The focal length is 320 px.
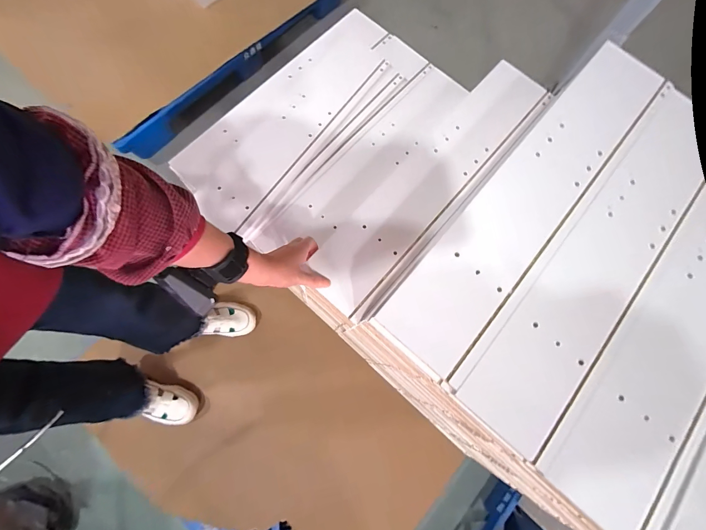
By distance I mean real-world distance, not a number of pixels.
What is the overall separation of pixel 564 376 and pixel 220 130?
706mm

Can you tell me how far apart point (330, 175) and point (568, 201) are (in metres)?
0.40

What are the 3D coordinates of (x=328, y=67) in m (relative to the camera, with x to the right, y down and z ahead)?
(-0.052, -0.416, 0.673)

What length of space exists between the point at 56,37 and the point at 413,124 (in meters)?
1.36

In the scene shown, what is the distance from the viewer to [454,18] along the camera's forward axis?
143.0 cm

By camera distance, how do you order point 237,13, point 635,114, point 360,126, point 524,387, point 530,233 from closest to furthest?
point 524,387 < point 530,233 < point 635,114 < point 360,126 < point 237,13

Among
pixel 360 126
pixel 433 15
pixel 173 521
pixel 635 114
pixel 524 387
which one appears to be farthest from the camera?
pixel 433 15

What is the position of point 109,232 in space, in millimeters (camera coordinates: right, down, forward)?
(-188, -25, 246)

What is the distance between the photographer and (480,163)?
54.5 centimetres

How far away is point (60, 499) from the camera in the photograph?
900 mm

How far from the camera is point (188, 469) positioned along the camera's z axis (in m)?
0.82

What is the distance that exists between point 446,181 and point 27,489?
4.421 feet

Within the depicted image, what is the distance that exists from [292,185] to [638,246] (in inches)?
21.03

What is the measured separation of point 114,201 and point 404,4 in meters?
1.72

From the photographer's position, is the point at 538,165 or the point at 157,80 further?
the point at 157,80

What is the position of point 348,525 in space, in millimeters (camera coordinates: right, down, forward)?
(-12, 674, 827)

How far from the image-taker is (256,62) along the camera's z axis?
3.952 ft

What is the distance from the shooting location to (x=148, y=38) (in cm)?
116.8

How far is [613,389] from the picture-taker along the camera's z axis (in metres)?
0.36

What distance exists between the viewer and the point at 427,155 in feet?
1.79

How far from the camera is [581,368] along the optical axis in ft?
1.20

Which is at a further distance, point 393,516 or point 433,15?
point 433,15

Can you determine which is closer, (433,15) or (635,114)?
(635,114)
